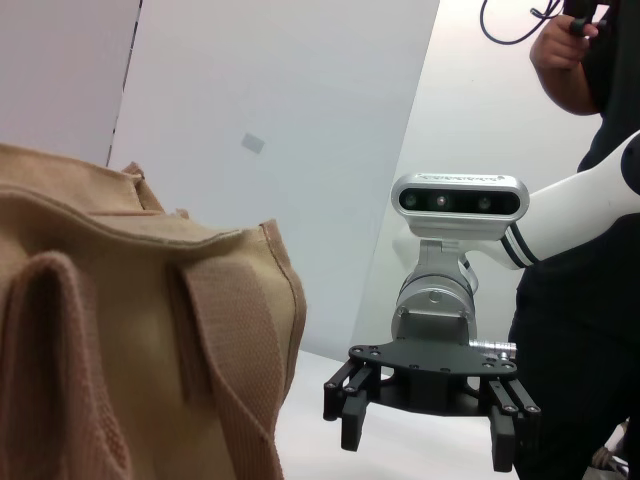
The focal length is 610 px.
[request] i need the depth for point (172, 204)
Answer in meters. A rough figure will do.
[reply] 0.89 meters
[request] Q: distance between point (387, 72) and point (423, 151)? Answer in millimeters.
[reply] 967 millimeters
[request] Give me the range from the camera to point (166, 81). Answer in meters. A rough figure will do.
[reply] 0.86 meters
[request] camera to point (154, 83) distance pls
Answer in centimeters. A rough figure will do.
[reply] 86 centimeters
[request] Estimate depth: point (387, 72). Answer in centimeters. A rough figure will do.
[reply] 89 centimeters
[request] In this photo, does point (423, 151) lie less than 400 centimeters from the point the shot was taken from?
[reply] yes
